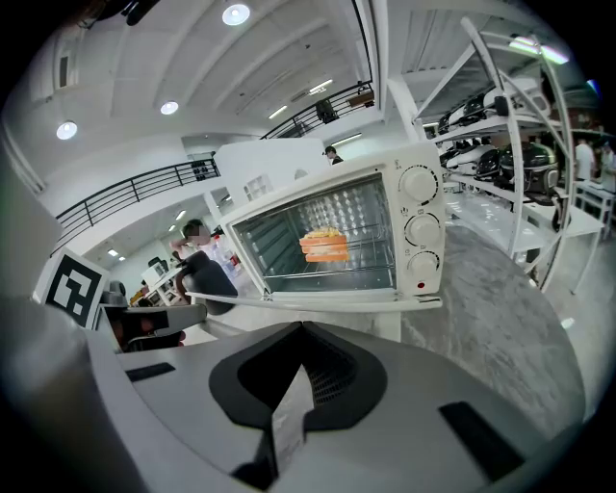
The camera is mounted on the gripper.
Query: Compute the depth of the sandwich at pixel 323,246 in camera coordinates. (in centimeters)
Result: 30.5
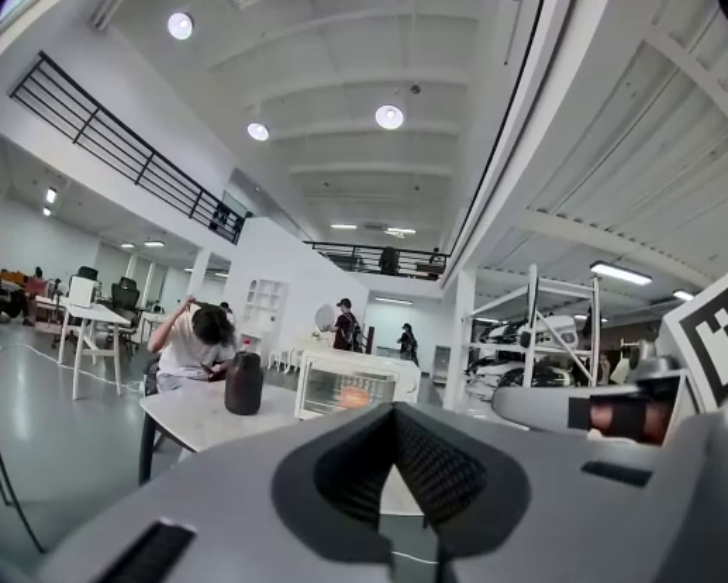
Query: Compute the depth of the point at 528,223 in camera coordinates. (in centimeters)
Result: 181.4
